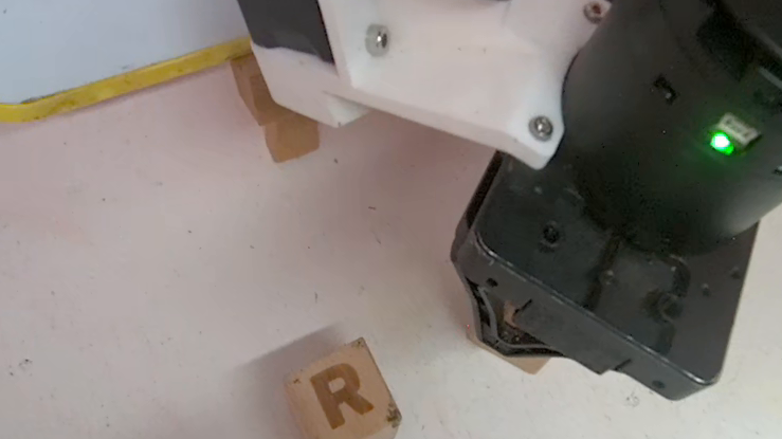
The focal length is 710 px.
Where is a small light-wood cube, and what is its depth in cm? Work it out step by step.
Pixel: (347, 416)
Opposite edges: (300, 428), (386, 385)
Size in pixels = sqrt((386 - 300)^2 + (428 - 385)^2) = 96 px
Physical size ≈ 3.0 cm
Depth = focal length * physical size / size in pixels = 710 * 3.0 / 96 = 22.2 cm
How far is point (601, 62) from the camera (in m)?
0.16
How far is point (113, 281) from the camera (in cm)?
26.3
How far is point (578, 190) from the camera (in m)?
0.17
